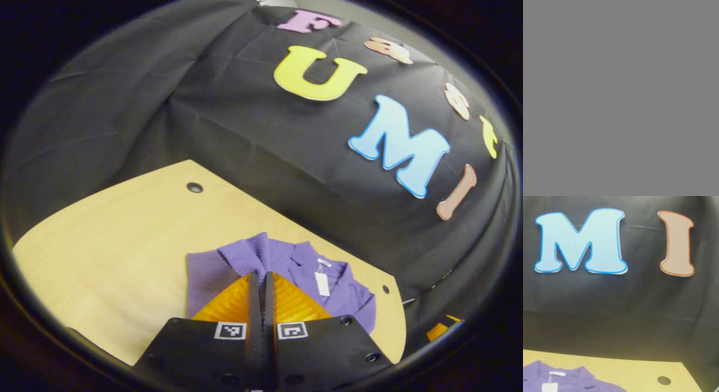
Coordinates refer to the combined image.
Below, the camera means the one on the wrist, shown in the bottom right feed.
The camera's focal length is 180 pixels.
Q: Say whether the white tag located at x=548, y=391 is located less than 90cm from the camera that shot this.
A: Yes.
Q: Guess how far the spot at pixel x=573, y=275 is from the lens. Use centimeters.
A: 61.5
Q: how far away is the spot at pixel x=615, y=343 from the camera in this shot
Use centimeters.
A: 65.8
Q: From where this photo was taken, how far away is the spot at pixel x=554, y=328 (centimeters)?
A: 62.3
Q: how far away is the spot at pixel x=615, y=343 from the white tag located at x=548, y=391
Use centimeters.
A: 34.7
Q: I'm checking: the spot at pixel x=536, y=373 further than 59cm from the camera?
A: No.
